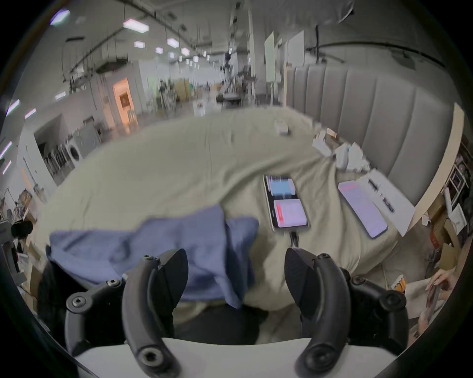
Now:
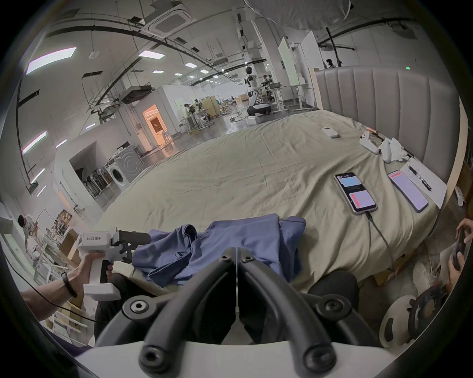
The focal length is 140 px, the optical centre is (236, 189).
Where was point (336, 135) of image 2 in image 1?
[287, 131]
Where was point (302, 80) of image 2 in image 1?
[279, 77]
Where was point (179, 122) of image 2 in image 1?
[147, 101]
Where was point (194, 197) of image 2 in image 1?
[117, 186]
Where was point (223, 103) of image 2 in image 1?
[197, 88]
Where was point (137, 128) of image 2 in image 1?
[104, 101]
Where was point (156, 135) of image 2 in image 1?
[122, 113]
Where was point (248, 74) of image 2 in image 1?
[226, 61]
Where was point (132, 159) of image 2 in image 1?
[91, 137]
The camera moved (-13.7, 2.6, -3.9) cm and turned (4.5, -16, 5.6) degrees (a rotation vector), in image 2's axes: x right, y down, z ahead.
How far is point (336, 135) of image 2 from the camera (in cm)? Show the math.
Same point in image 1: (287, 131)
Lens distortion: too large to triangulate
Depth ≈ 51.1 cm
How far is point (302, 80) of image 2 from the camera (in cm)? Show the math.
Same point in image 1: (279, 77)
Lens distortion: too large to triangulate
Depth ≈ 259.3 cm
